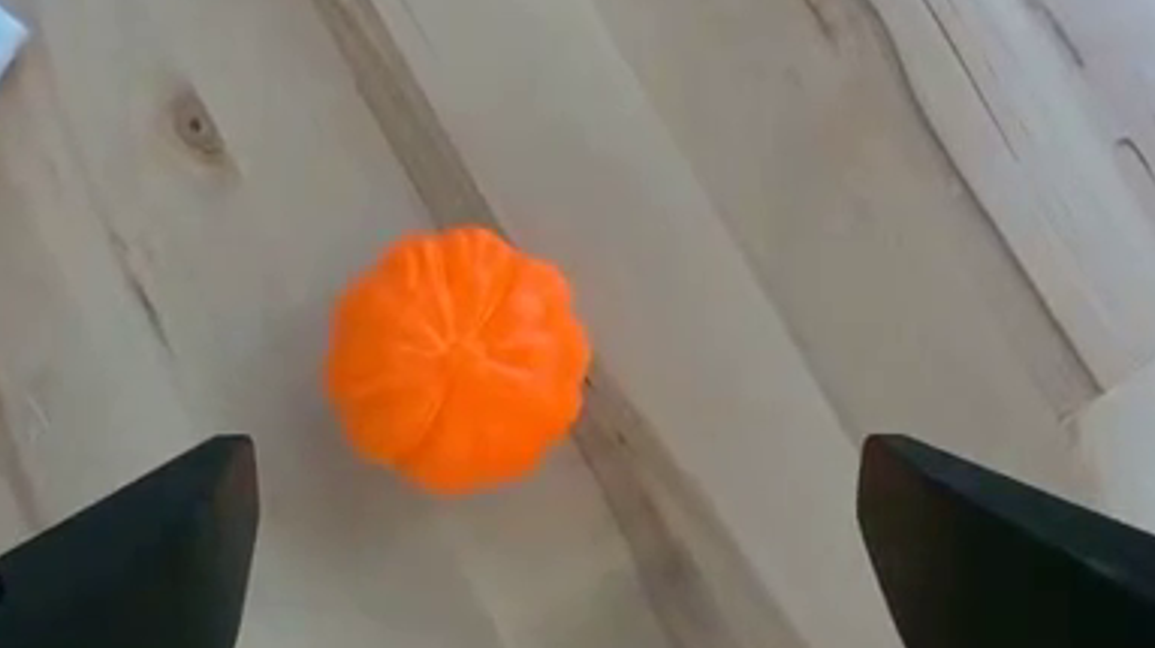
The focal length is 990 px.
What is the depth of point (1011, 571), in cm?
8.2
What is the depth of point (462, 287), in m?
0.182
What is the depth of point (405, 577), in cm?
21.1
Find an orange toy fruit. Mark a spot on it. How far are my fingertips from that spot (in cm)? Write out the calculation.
Where the fingertips would meet: at (590, 477), depth ~ 10.9 cm
Orange toy fruit: at (459, 354), depth ~ 17.8 cm
Ahead = object depth - fingertip depth = 17.8 - 10.9 = 6.9 cm
Right of the fingertips ~ -1.7 cm
Down from the fingertips ~ -1.1 cm
Distance = sqrt(ahead**2 + right**2 + down**2) = sqrt(6.9**2 + (-1.7)**2 + (-1.1)**2) = 7.2 cm
